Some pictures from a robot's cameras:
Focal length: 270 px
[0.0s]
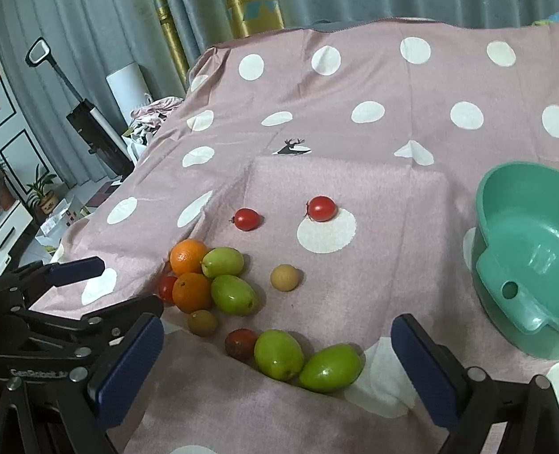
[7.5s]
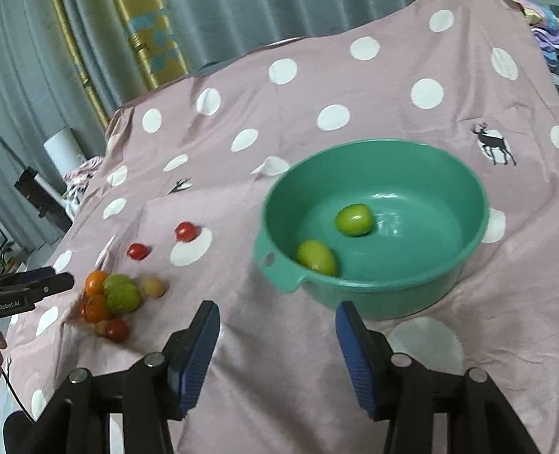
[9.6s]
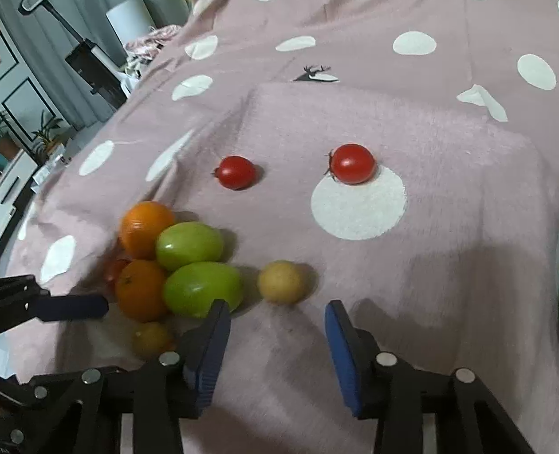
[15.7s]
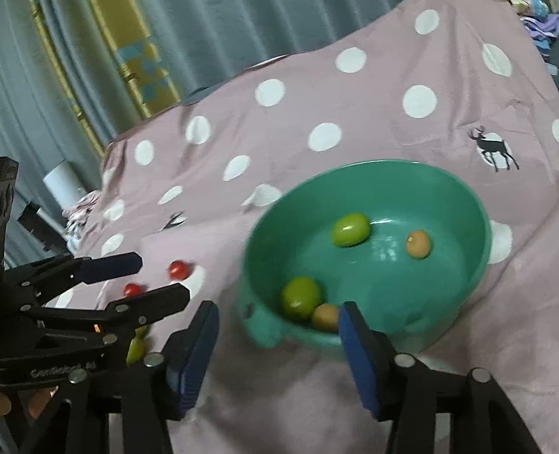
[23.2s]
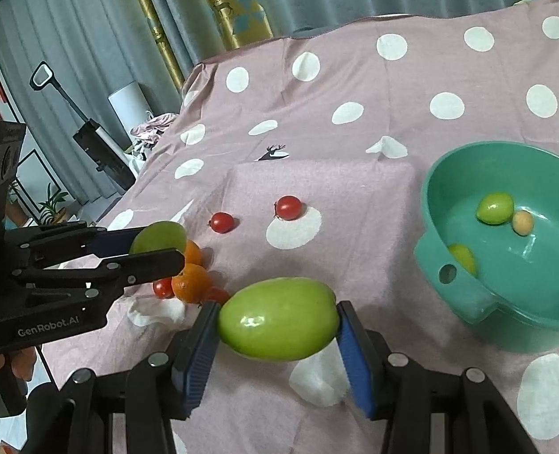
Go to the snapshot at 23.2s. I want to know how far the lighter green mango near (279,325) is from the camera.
0.095 m
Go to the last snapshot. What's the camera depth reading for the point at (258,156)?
0.492 m
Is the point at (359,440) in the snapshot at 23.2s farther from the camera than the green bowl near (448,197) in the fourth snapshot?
no
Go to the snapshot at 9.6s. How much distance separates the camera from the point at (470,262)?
0.126 m
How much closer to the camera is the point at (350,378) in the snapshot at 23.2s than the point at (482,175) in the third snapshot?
0.072 m
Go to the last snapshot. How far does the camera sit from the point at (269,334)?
0.095 m
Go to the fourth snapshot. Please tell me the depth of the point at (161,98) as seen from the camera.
0.975 m
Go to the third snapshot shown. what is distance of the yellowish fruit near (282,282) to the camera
0.145 m
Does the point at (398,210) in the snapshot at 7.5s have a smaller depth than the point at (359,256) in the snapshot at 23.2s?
no
